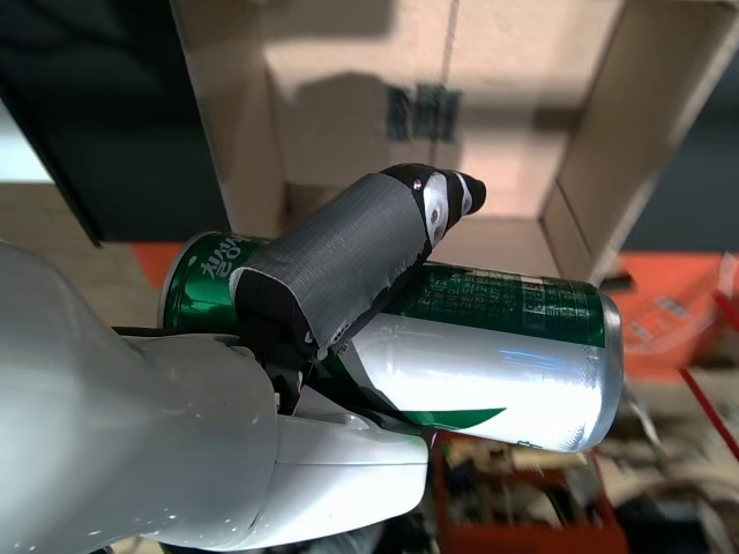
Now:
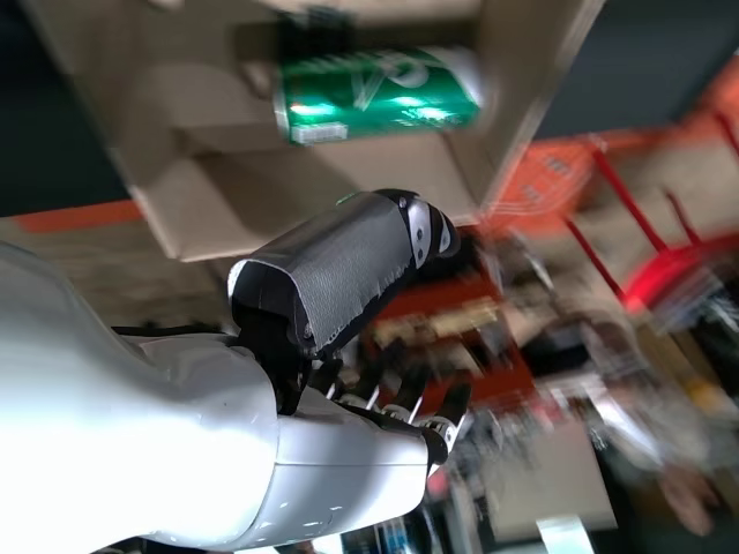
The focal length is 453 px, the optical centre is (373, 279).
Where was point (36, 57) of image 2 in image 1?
[188, 108]
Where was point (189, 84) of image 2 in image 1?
[303, 143]
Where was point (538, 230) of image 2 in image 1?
[644, 373]
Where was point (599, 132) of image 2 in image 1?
[718, 244]
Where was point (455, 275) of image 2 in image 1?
hidden
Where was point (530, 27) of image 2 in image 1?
[637, 107]
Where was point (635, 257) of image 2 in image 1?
out of view
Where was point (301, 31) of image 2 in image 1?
[410, 105]
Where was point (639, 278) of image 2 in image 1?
out of view
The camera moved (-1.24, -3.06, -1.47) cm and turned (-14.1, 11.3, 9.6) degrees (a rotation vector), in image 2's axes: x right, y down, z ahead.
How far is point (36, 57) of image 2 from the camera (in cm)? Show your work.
In image 1: (188, 108)
Lens distortion: small
With the camera's turn undone = (188, 108) rotated by (14.1, -11.3, -9.6) degrees = (-9, -15)
Parallax in y = -15 - 57 = -72 px
Pixels from centre = -15 - 279 = -294 px
Depth = (focal length * move down - pixels from centre * move ahead) / parallax = (453 * (-3.06) - (-294) * (-1.47)) / (-72) = (-1386.18 - 432.18) / (-72) = -1818.36 / (-72) = 25.3 cm
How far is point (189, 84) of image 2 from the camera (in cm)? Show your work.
In image 1: (303, 143)
Lens distortion: small
With the camera's turn undone = (303, 143) rotated by (14.1, -11.3, -9.6) degrees = (156, 21)
Parallax in y = 21 - 84 = -63 px
Pixels from centre = 21 - 279 = -258 px
Depth = (focal length * move down - pixels from centre * move ahead) / parallax = (453 * (-3.06) - (-258) * (-1.47)) / (-63) = (-1386.18 - 379.26) / (-63) = -1765.44 / (-63) = 28.0 cm
